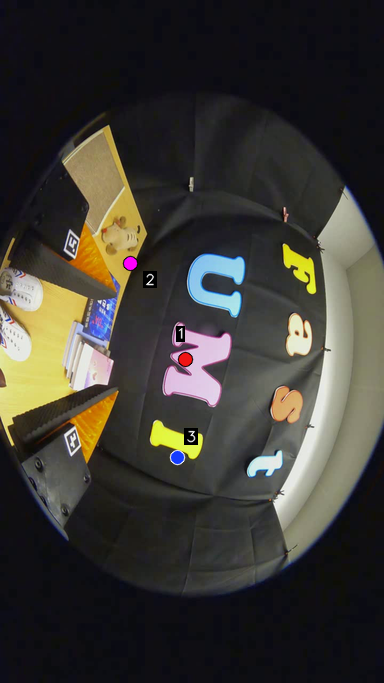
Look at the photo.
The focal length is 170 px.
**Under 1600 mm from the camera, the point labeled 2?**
Yes.

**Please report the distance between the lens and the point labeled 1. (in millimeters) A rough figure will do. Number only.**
813

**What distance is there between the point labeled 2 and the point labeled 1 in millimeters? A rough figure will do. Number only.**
586

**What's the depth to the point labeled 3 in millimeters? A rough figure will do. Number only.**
805

